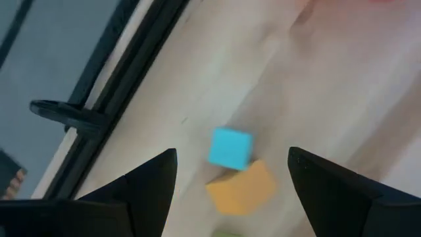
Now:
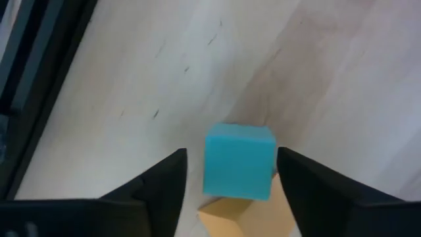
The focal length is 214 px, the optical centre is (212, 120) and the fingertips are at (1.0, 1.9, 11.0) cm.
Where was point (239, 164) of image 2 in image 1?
[229, 146]
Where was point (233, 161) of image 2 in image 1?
[226, 144]
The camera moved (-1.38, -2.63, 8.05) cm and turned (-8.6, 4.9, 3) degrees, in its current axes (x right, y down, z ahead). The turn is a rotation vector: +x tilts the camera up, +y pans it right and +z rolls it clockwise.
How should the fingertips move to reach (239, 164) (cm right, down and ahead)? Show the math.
In image 1: (229, 146)
Lens distortion: small
Corrected for the turn = (229, 146) rotated by (8.6, -4.9, -3) degrees = (211, 113)
Disparity in y = 113 - 164 = -51 px
Pixels from centre = 113 - 120 = -7 px
Depth = (focal length * move down - pixels from centre * move ahead) / disparity = (214 * (-2.63) - (-7) * 8.05) / (-51) = (-562.82 - (-56.35)) / (-51) = -506.47 / (-51) = 9.9 cm
Right of the camera = (x - centre x) * depth / focal length = (239 - 212) * 9.9 / 214 = 1.2 cm
Down from the camera = (y - centre y) * depth / focal length = (164 - 120) * 9.9 / 214 = 2.0 cm
Offset = (right, down, depth) - fingertips = (1.2, 2.0, 9.9) - (1.0, 1.9, 11.0) = (0.2, 0.1, -1.1) cm
Between the fingers? yes
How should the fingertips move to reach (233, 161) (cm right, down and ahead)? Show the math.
In image 1: (226, 144)
Lens distortion: small
Corrected for the turn = (226, 144) rotated by (8.6, -4.9, -3) degrees = (208, 111)
Disparity in y = 111 - 161 = -50 px
Pixels from centre = 111 - 120 = -9 px
Depth = (focal length * move down - pixels from centre * move ahead) / disparity = (214 * (-2.63) - (-9) * 8.05) / (-50) = (-562.82 - (-72.45)) / (-50) = -490.37 / (-50) = 9.8 cm
Right of the camera = (x - centre x) * depth / focal length = (233 - 212) * 9.8 / 214 = 1.0 cm
Down from the camera = (y - centre y) * depth / focal length = (161 - 120) * 9.8 / 214 = 1.9 cm
Offset = (right, down, depth) - fingertips = (1.0, 1.9, 9.8) - (1.0, 1.9, 11.0) = (0.0, 0.0, -1.2) cm
Between the fingers? yes
